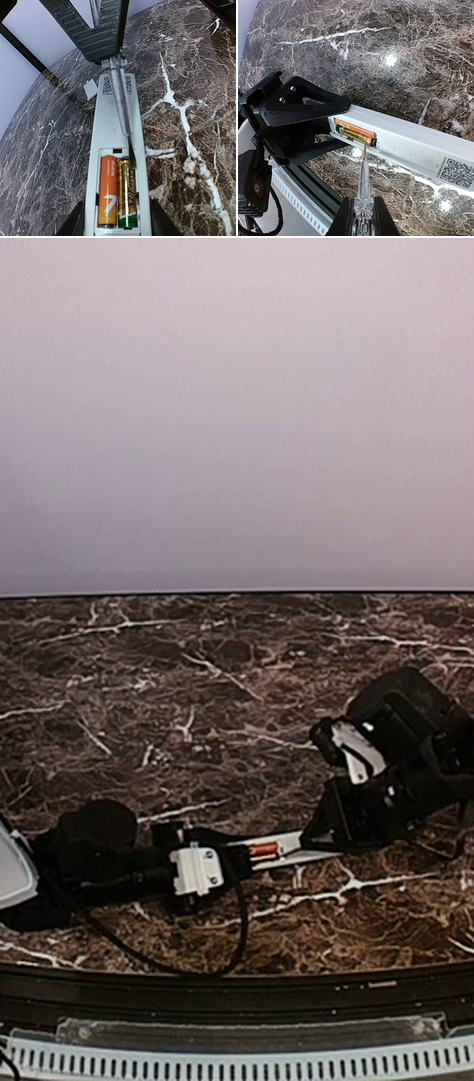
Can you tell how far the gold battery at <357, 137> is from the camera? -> 0.151 m.
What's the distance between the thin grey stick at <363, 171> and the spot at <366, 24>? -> 0.177 m.
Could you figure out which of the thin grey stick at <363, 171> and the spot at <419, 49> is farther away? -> The spot at <419, 49>.
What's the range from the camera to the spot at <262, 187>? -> 0.119 m.
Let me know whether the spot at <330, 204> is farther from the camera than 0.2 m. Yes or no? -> Yes.
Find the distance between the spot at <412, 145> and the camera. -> 0.113 m.
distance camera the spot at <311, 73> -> 0.258 m.
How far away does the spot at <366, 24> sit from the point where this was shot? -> 0.195 m.
